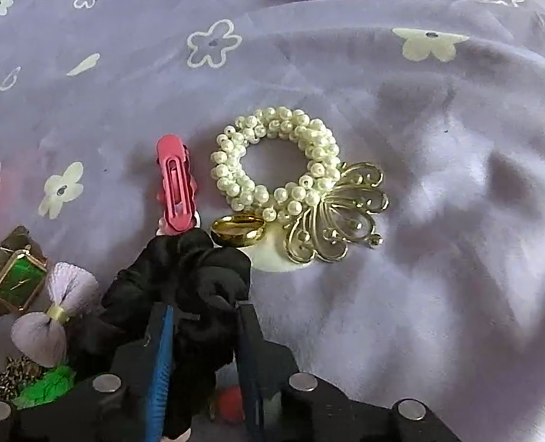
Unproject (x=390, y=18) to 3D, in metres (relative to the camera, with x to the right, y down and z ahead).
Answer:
(0.081, -0.126, 0.199)

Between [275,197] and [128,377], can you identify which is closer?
[128,377]

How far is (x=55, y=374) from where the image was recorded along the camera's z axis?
0.119m

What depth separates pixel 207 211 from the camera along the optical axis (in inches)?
6.41

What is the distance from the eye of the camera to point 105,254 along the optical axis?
167mm

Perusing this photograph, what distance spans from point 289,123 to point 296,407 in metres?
0.127

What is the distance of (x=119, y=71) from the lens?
257 millimetres

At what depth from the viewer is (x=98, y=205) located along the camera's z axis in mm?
188

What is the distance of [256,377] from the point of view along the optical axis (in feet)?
0.271

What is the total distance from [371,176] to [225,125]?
3.30 inches

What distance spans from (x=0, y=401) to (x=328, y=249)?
0.389ft

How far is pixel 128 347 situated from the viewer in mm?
88

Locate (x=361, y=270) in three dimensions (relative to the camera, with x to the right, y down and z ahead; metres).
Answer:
(0.033, 0.018, 0.131)

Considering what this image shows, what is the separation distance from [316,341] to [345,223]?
0.048 metres

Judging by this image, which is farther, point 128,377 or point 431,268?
point 431,268

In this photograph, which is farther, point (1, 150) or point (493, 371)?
point (1, 150)

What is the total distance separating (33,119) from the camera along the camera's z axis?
27.0 centimetres

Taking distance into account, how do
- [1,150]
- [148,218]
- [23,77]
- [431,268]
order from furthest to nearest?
[23,77], [1,150], [148,218], [431,268]

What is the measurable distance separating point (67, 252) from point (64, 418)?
13.8 cm

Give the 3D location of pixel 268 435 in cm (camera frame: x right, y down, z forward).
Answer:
(0.1, 4.5, 6.8)

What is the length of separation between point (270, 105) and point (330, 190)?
6.8 cm

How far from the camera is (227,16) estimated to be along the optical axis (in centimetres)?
26.1

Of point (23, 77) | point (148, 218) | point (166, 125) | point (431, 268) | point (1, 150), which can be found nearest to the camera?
point (431, 268)
